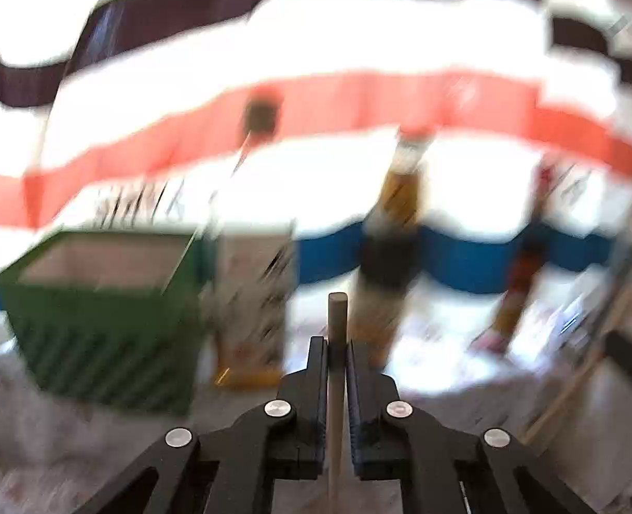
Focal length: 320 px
What depth would a depth sensor at the camera report for the red-capped bottle at pixel [521, 271]? A rough figure will do. I'd say 324 mm.
Could you estimate how far the green box at pixel [101, 318] is from the camera? A rough figure will do. It's 193 mm away.
How far does the pale-labelled bottle at pixel [251, 302] lie from the point of view of this shot? A rough figure will do. 249 mm from the camera.
Is it the case that pixel [158, 359] lies farther from the camera than the dark bottle at pixel [389, 261]? True or false? False
If I'm looking through this camera, how far away is the bench at pixel [464, 375]? A rough figure will do. About 326 mm.
Check whether the distance from the camera to pixel [495, 150] exceeds 130 mm. True or false? True
